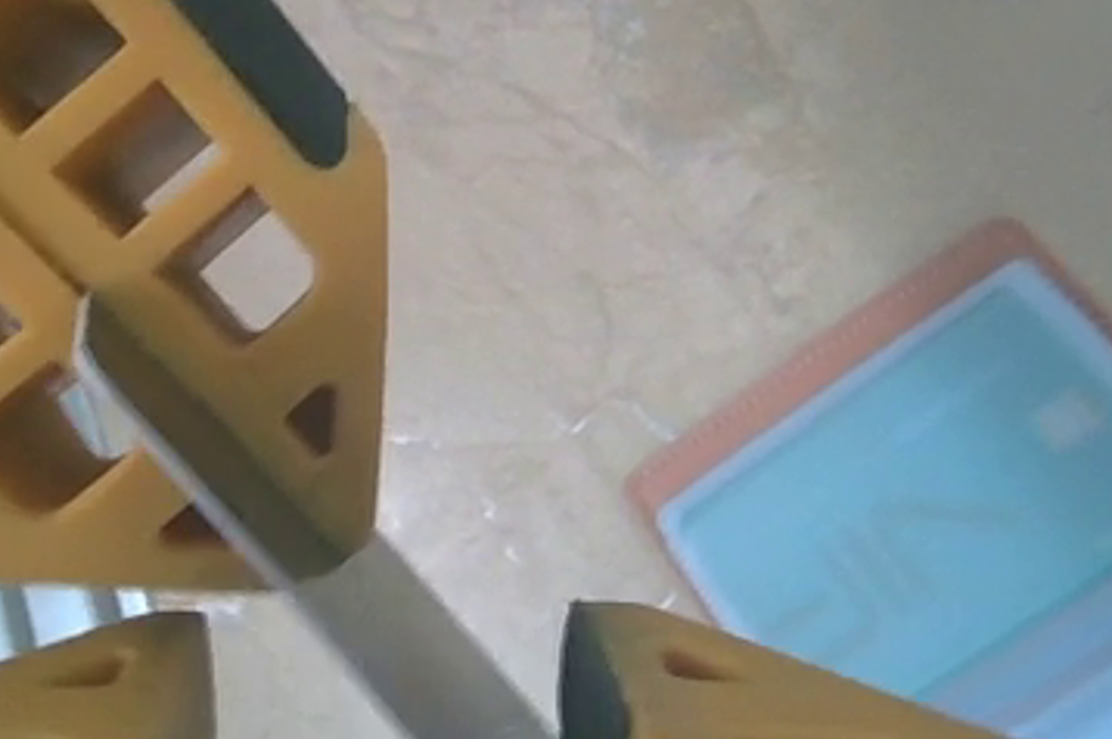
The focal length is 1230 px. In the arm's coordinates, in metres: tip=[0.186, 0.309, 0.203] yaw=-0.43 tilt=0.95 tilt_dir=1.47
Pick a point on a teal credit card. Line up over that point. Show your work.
Teal credit card: at (998, 464)
Spot straight below the gripper: (781, 721)
Gap right in the image ≈ 0.049 m
Gap up in the image ≈ 0.047 m
Image right, in the arm's axes = (cos(yaw), sin(yaw)) = (cos(-0.43), sin(-0.43)) = (0.909, -0.417)
Image up, in the arm's axes = (-sin(yaw), cos(yaw)) = (0.417, 0.909)
Move = gap right × image right + gap up × image up = 0.049 × (0.909, -0.417) + 0.047 × (0.417, 0.909) = (0.064, 0.022) m
Goal = tip + move = (0.186, 0.309) + (0.064, 0.022) = (0.250, 0.331) m
Distance to move = √(0.064² + 0.022²) = 0.068 m
Already lined up (within 0.02 m)? 0.068 ≥ 0.02, so no
